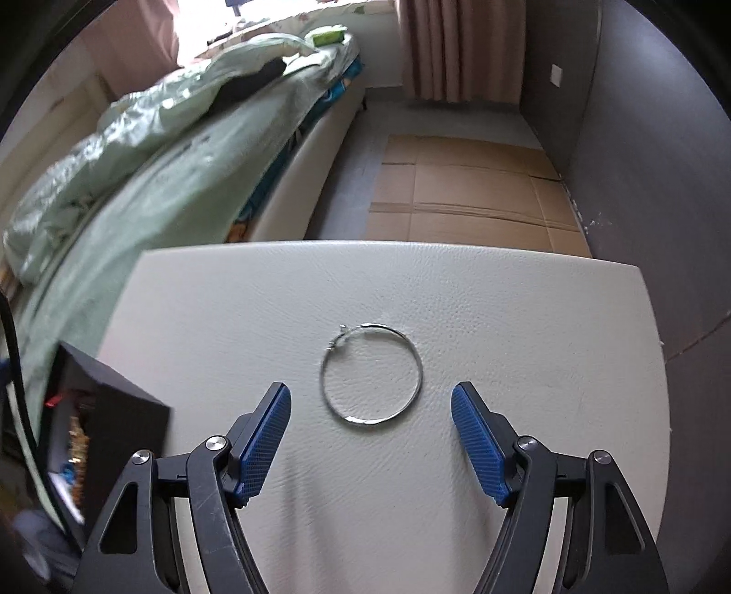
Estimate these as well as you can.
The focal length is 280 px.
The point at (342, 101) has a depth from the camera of 32 inches.
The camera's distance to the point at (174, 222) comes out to 11 inches.
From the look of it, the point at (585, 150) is 23 inches from the camera.
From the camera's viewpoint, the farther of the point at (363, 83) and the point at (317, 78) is the point at (363, 83).
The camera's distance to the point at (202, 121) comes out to 16 inches.
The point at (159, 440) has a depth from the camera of 5 inches.
